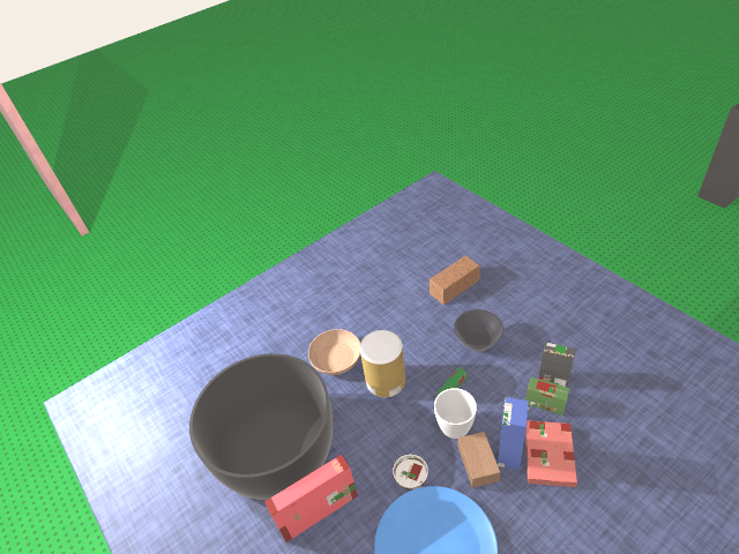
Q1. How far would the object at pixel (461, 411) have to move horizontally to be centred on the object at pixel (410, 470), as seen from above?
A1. 116mm

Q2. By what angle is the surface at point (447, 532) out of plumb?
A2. 90 degrees

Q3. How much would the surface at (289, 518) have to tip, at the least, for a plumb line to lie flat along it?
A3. 0 degrees

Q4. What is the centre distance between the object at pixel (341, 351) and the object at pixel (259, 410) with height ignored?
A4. 204mm

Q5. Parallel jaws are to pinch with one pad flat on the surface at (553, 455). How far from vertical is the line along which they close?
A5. 0 degrees

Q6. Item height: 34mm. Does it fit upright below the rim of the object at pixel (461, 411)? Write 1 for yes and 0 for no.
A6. 1

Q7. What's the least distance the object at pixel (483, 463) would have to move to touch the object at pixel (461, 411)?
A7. 8mm

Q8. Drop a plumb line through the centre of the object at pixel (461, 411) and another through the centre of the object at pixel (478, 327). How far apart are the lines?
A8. 185mm

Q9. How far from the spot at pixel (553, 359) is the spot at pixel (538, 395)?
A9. 66mm

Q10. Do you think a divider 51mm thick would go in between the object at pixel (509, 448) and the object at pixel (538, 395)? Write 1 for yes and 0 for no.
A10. 1

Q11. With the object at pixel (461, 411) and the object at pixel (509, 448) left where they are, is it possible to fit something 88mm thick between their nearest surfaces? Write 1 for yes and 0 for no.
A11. 0

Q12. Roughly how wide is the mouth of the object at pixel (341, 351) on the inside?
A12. 100mm

